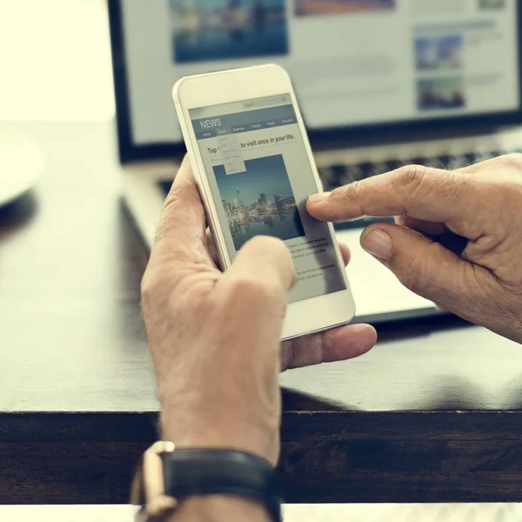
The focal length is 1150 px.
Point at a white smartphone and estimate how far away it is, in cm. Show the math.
Position in the image: (264, 184)
Edges: (214, 75), (329, 328)
Size in the image = sqrt((329 - 214)^2 + (328 - 75)^2) = 278 px
Real size: about 13.2 cm
Distance = focal length * real size / size in the image = 1150 * 13.2 / 278 = 54.6 cm
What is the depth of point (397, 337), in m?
0.56
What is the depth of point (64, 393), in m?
0.51
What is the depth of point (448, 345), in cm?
55.5
